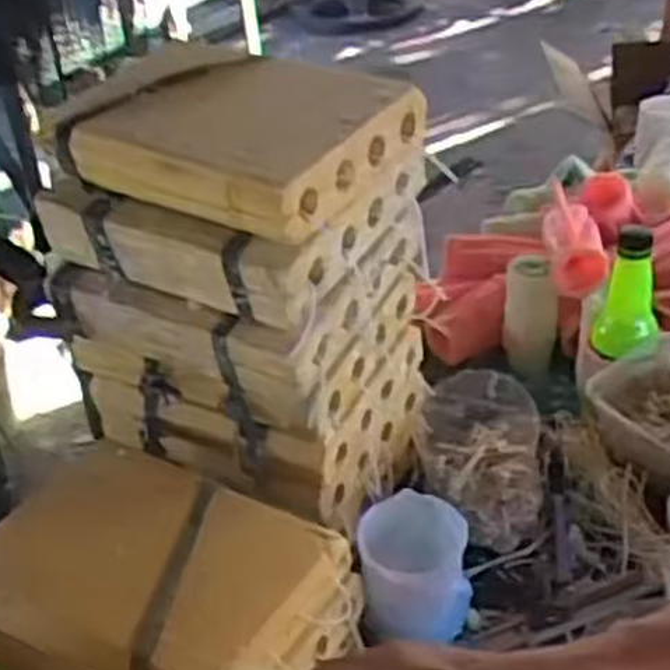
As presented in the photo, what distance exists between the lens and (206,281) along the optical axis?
0.740m

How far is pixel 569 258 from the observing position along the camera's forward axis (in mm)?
975

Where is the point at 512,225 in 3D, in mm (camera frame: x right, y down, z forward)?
(206, -125, 1240)

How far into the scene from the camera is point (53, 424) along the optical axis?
2463mm

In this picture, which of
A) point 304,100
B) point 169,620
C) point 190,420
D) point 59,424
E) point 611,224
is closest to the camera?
point 169,620

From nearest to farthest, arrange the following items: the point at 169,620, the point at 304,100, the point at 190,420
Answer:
the point at 169,620 → the point at 304,100 → the point at 190,420

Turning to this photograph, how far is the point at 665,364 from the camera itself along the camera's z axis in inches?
35.71

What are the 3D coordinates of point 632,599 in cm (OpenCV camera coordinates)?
(21.9, 19.3, 75.7)

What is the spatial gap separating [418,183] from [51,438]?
6.005 ft

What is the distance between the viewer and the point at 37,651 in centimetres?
68.9

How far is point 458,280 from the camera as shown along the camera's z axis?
3.875ft

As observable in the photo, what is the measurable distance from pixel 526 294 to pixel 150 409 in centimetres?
40.3

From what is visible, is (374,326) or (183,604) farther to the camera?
(374,326)

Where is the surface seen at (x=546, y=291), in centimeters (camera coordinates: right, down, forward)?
(20.7, -4.2, 104.3)

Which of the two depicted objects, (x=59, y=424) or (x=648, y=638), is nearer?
(x=648, y=638)

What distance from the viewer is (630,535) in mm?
798

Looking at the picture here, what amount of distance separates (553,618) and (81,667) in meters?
0.334

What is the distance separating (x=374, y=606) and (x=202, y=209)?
1.004ft

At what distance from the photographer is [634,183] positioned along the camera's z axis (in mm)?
1095

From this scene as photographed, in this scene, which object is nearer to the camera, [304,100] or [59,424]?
[304,100]

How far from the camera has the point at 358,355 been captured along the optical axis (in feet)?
2.588

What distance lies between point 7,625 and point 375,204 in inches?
14.87

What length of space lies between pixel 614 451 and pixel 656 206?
33.7 centimetres
